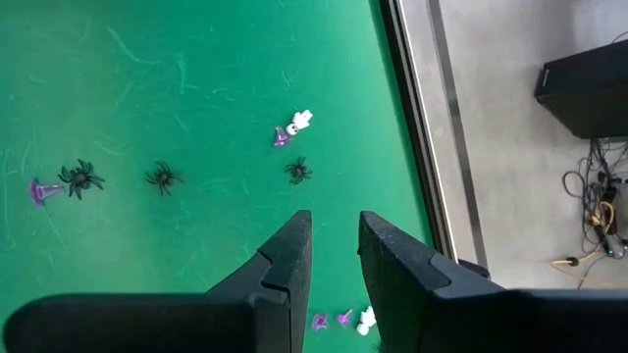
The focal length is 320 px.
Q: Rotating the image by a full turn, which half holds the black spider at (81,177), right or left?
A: Left
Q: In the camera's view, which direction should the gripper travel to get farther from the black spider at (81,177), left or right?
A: Right
